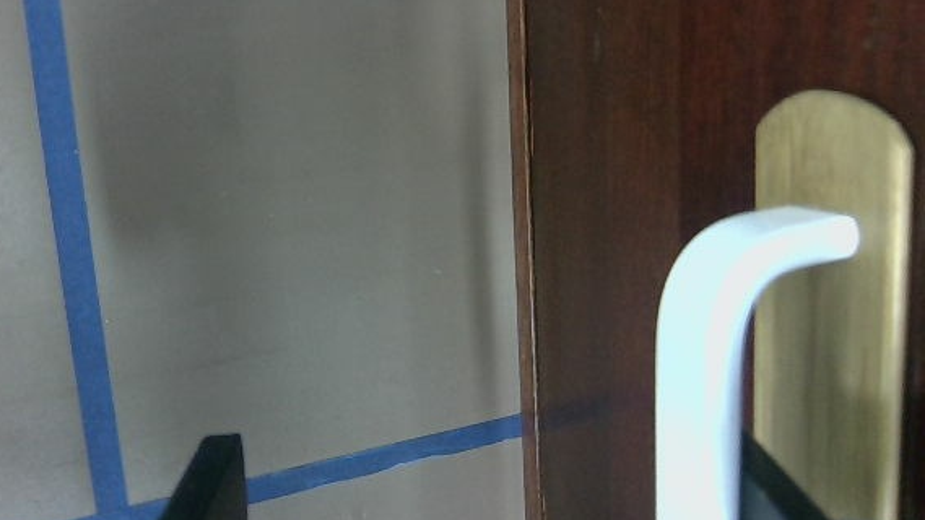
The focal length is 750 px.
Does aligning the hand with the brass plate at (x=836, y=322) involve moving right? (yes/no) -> Yes
